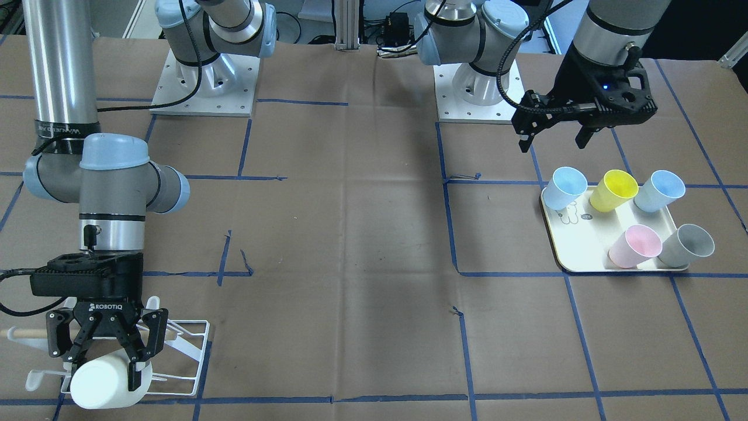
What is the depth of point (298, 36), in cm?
226.6
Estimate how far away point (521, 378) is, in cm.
76.8
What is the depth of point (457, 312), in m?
0.823
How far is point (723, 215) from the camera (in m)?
0.977
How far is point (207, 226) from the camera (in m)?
0.896
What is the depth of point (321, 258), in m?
0.868
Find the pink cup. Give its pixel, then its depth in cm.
(639, 242), 87.7 cm
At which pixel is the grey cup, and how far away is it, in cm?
(689, 242), 88.2 cm
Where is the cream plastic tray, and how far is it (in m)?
(582, 236), 0.922 m
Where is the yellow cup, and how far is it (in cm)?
(616, 186), 94.5 cm
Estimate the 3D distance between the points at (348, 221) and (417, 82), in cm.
47.8
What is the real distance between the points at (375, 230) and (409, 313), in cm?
19.7
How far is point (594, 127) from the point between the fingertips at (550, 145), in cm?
6.4
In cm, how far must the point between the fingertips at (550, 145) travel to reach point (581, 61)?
16.9
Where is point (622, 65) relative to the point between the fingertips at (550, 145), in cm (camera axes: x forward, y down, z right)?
-16.5, -6.5, 1.1
